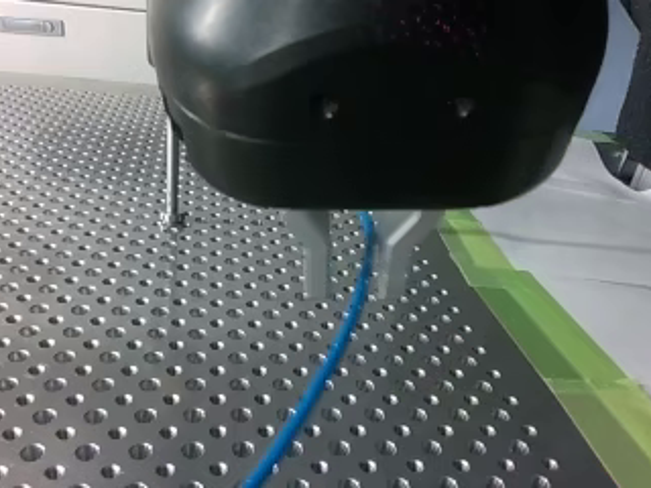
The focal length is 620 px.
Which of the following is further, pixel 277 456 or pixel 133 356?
pixel 133 356

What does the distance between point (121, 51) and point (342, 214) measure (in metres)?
0.841

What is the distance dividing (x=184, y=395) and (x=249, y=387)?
3.0 centimetres

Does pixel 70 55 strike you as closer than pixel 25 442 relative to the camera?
No

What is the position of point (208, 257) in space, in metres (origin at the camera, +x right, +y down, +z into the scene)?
(-0.074, 0.008, 0.387)

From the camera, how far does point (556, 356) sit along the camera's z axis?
33.9 centimetres

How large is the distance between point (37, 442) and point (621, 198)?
2.026 feet

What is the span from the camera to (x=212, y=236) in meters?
0.415

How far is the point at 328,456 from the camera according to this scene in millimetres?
249

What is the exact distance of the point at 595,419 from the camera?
29.4cm

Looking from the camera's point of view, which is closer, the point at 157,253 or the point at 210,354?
the point at 210,354

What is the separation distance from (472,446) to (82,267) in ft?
0.773

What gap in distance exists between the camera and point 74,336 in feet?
0.994

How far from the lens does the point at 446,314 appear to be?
14.29 inches

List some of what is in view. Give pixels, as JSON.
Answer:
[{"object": "blue cable", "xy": [346, 326]}]

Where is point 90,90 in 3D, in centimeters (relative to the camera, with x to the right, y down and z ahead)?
(-26.8, -17.5, 70.5)

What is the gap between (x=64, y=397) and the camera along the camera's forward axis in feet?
0.850

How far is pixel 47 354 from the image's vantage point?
0.927 ft
